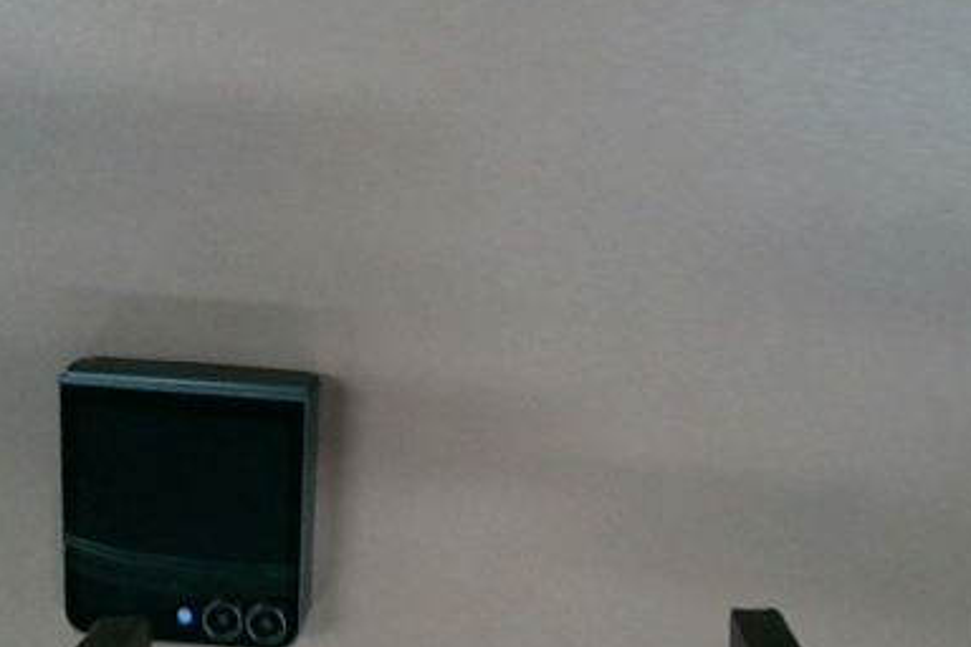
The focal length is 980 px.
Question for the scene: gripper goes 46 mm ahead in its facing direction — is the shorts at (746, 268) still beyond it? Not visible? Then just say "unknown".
unknown
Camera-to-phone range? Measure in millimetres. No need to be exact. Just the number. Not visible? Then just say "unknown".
277
